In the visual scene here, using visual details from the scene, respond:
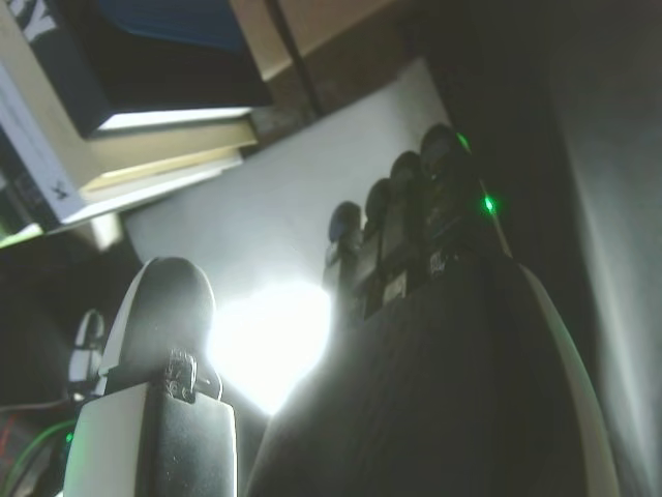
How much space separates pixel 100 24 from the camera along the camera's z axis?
170mm

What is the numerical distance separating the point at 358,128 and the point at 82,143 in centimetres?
25.7

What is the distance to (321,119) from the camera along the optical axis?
15.26 inches

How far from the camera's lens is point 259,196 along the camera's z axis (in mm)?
446

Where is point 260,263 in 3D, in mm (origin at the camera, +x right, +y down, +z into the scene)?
(-134, -1, 487)

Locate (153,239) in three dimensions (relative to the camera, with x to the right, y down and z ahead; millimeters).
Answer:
(-316, -39, 536)

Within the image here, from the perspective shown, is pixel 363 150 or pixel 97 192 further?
pixel 363 150

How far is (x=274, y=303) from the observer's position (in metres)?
0.51

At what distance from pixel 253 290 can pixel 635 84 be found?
0.47 meters

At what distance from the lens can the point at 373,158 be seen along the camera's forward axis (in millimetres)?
381

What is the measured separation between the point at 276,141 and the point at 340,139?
0.09 meters

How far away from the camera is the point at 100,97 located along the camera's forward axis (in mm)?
167

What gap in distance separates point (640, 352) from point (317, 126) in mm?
394

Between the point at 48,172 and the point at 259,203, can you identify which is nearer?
the point at 48,172

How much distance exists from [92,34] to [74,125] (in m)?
0.05

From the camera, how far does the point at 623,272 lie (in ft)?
0.95

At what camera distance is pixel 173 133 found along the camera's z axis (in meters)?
0.23

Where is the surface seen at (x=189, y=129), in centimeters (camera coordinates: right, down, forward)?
(-12.0, -9.9, 24.9)

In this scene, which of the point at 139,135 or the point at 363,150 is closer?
the point at 139,135

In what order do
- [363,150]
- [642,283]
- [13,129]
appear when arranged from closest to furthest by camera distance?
[13,129], [642,283], [363,150]

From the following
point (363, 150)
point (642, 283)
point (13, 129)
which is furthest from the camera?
point (363, 150)

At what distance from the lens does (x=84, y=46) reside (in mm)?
161

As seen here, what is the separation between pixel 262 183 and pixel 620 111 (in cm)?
36.5
